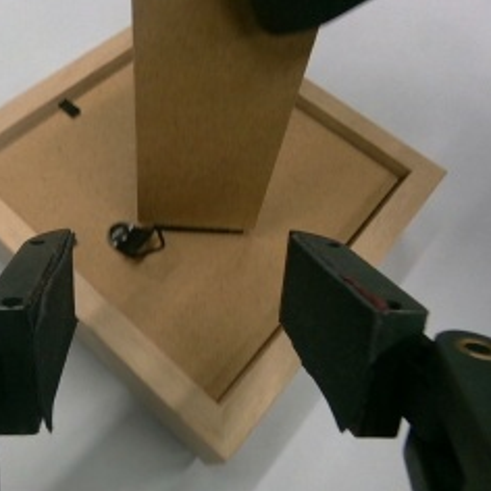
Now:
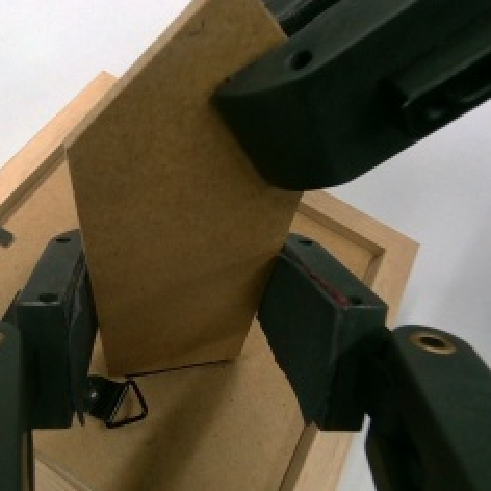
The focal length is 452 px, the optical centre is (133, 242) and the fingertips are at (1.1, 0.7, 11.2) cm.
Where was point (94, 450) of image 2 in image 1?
[116, 275]
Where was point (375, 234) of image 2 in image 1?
[403, 157]
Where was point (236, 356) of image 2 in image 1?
[250, 229]
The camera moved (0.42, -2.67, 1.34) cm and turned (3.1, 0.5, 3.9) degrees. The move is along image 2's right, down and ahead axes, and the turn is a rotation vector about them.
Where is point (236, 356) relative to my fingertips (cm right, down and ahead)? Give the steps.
In image 1: (250, 229)
Lens distortion: small
With the camera's turn undone = (250, 229) rotated by (-3.1, -0.5, -3.9) degrees = (245, 246)
Disparity in y = 246 - 356 = -110 px
Pixels from centre = 246 - 242 = 4 px
Depth = (focal length · move down - pixels from centre · move ahead) / disparity = (452 · (-2.67) - 4 · 1.34) / (-110) = (-1206.84 - 5.36) / (-110) = -1212.2 / (-110) = 11.0 cm
Right of the camera = (x - centre x) · depth / focal length = (236 - 133) · 11.0 / 452 = 2.5 cm
Down from the camera = (y - centre y) · depth / focal length = (356 - 242) · 11.0 / 452 = 2.8 cm
Offset = (right, down, depth) - fingertips = (2.5, 2.8, 11.0) - (1.1, 0.7, 11.2) = (1.4, 2.1, -0.2) cm
Would the fingertips close on that exact spot? no
